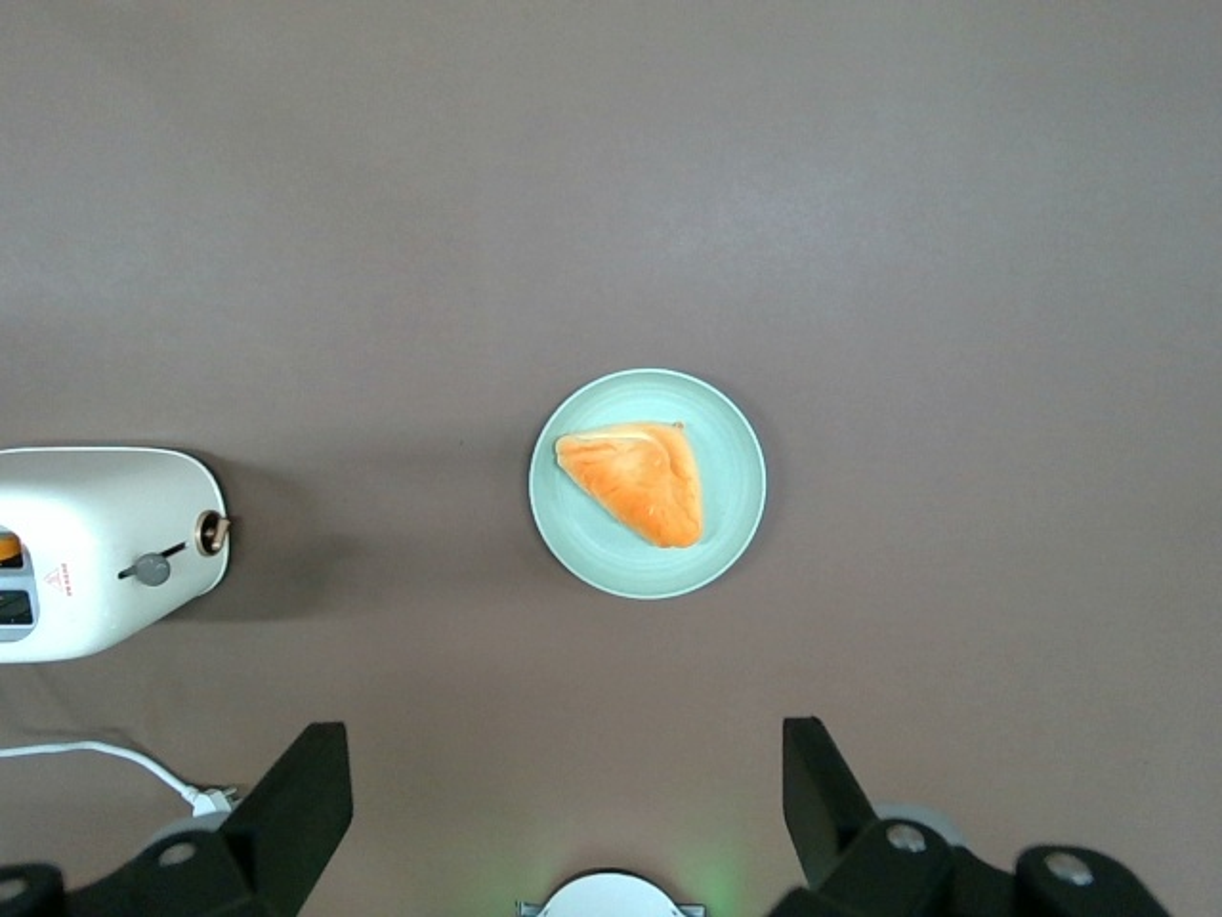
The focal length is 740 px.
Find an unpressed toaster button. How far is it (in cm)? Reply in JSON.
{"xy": [151, 570], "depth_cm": 52.4}
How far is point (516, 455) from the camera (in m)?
0.645
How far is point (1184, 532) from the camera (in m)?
0.646
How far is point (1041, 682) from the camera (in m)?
0.676
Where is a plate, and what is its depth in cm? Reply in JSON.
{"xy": [596, 543], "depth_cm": 64.8}
